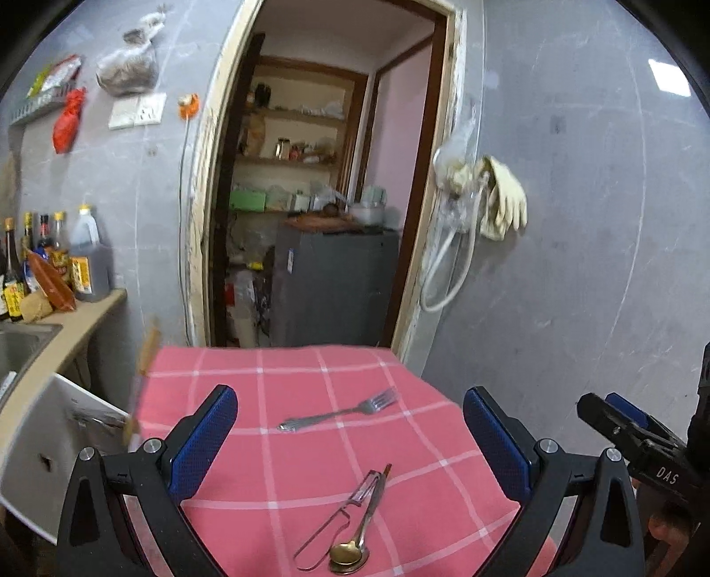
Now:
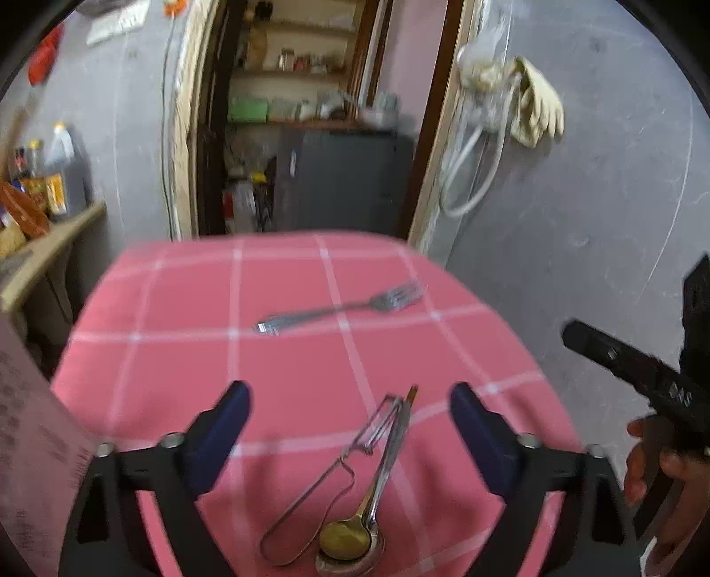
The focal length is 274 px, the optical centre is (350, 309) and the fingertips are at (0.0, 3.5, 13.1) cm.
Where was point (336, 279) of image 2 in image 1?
[333, 390]
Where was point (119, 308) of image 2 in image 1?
[170, 405]
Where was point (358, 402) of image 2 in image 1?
[351, 475]
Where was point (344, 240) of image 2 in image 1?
[338, 353]
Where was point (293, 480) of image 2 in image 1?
[310, 524]
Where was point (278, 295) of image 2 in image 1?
[292, 403]
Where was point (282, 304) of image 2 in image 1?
[296, 411]
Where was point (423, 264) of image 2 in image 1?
[400, 373]
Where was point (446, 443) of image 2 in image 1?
[410, 498]
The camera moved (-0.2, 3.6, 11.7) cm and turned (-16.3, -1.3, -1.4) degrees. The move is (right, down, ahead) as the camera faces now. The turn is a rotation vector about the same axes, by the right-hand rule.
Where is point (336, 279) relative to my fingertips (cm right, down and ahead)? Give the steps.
Match in image 1: (333, 390)
Lens distortion: too large to triangulate
Depth by eye ≈ 29.4 cm
Right of the camera = (x − centre x) × depth ÷ focal length = (336 − 350) × 29.4 ÷ 274 = -1.5 cm
Down from the camera = (y − centre y) × depth ÷ focal length = (279 − 309) × 29.4 ÷ 274 = -3.2 cm
From the fingertips = (right, down, depth) − fingertips = (-1.5, -3.2, 29.4) − (0.0, 3.5, 13.1) = (-1.5, -6.7, 16.3) cm
Between the fingers? no
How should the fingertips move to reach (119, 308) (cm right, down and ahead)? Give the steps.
Match in image 1: (170, 405)
Lens distortion: too large to triangulate
Depth by eye ≈ 21.1 cm
Right of the camera ≈ -24.4 cm
Down from the camera ≈ -0.1 cm
From the fingertips = (right, down, depth) − fingertips = (-24.4, -0.1, 21.1) − (0.0, 3.5, 13.1) = (-24.4, -3.6, 8.0) cm
Between the fingers? no
